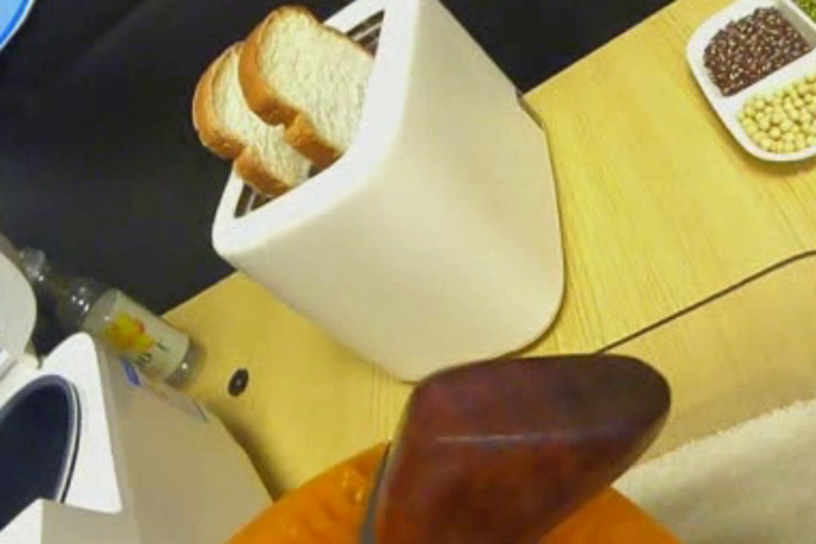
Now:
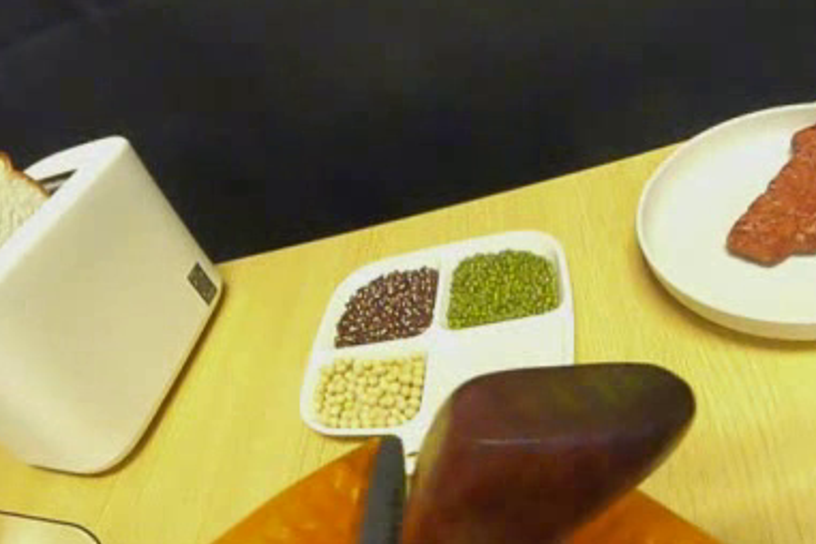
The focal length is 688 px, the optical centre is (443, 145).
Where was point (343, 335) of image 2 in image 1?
[727, 85]
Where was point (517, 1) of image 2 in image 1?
out of view
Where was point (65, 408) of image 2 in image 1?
[506, 250]
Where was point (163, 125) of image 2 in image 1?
out of view
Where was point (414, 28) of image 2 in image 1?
out of view
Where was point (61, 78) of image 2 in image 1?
out of view
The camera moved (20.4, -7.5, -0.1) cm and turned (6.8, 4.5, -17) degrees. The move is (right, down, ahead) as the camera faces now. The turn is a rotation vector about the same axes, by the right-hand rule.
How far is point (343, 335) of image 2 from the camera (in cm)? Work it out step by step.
Match in image 1: (727, 85)
Lens distortion: too large to triangulate
Estimated depth ≈ 40.8 cm
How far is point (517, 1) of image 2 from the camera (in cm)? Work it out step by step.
Match in image 1: out of view, so can't triangulate
Estimated depth ≈ 55.8 cm
